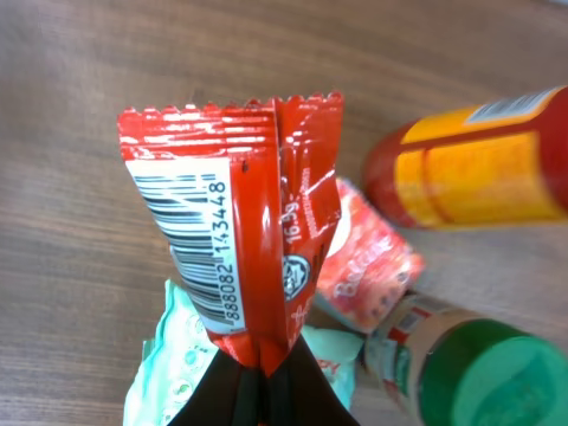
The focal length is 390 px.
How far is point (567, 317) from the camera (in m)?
0.271
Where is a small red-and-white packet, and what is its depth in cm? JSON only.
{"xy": [372, 270], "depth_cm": 21.3}
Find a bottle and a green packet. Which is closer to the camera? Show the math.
Bottle: at (527, 159), depth ≈ 13.4 cm
Green packet: at (179, 353), depth ≈ 19.8 cm
Compare the depths: 13.4 < 19.8
Closer: bottle
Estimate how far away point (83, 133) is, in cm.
21.2
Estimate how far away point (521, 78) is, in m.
0.263
